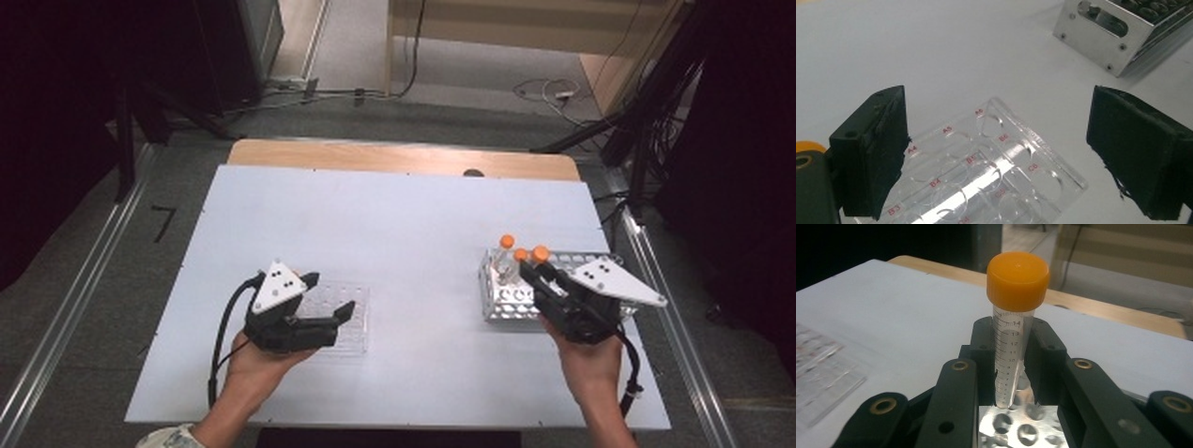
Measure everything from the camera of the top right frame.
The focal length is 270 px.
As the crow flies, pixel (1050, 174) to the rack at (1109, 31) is 22 centimetres.
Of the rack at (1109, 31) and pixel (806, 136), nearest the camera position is pixel (806, 136).
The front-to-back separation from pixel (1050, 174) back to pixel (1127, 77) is 18 centimetres.
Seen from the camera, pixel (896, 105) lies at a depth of 8 centimetres.
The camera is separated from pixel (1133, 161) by 8 centimetres.
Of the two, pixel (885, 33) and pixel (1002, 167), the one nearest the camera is pixel (1002, 167).
